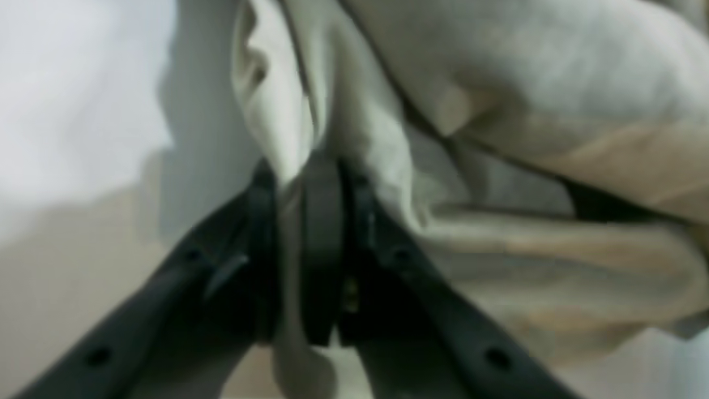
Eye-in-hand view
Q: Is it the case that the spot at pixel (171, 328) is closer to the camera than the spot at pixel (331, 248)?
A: Yes
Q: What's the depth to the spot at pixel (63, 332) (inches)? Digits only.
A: 3.8
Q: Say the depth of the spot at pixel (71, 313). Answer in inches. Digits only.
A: 3.8
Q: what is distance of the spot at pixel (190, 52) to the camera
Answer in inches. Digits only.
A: 4.4
